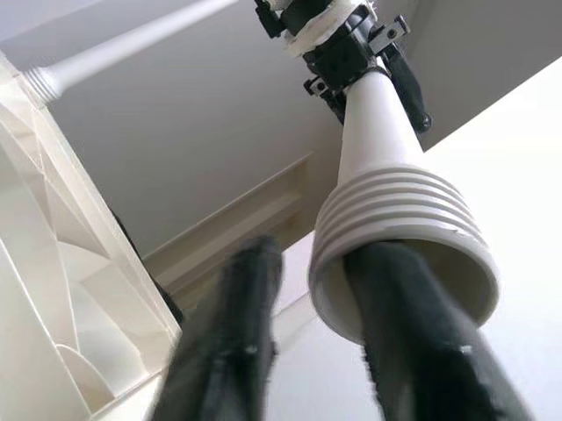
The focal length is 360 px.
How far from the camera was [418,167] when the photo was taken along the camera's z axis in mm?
96

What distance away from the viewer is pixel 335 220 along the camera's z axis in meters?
0.09

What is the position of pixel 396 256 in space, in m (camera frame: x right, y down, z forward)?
(0.024, 0.011, 0.075)

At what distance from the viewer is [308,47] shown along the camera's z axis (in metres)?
0.23

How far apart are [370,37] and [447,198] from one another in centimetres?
17.9

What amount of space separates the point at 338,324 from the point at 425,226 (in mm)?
40

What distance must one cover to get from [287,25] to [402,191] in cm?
19.0

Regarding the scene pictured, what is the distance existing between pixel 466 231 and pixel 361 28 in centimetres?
18.9

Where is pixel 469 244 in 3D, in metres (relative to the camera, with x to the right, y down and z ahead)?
(0.042, 0.009, 0.079)

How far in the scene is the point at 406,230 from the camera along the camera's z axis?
8.0 cm

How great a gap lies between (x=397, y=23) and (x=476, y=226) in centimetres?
19.2

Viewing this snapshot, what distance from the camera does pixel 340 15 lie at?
0.21 metres

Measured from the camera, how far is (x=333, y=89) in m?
0.24

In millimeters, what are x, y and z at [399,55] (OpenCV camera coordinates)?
(84, -107, 252)

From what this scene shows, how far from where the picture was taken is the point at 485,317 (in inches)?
3.48

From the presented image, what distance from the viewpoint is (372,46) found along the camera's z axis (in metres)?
0.23

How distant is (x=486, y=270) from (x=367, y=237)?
0.03m

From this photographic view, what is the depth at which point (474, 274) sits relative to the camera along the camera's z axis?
88mm
